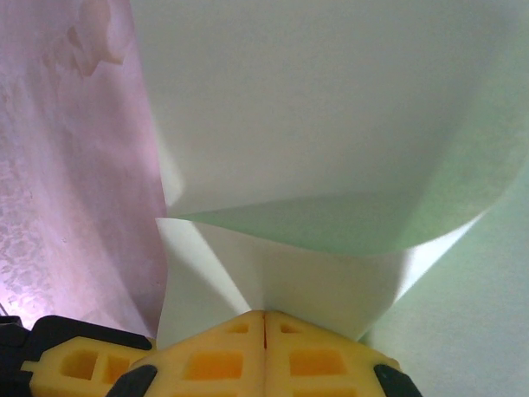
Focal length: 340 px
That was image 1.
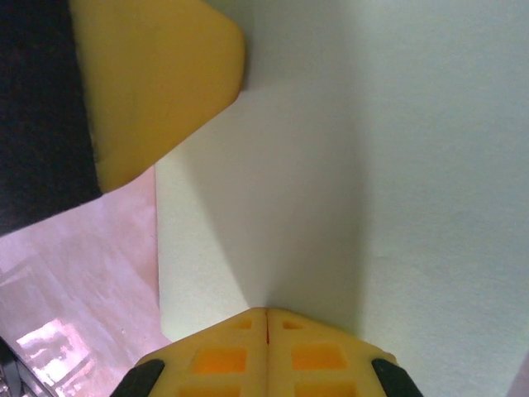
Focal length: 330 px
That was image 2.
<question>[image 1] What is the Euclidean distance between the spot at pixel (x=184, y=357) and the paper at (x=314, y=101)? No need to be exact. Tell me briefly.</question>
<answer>Roughly 57 mm in a straight line.</answer>
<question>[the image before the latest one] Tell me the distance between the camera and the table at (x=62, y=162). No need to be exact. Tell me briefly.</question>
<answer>Around 177 mm.</answer>
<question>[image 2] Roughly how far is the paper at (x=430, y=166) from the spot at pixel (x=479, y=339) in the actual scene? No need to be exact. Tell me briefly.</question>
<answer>Straight line: 35 mm.</answer>
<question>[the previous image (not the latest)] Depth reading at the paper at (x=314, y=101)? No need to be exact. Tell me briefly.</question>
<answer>It's 69 mm away.</answer>
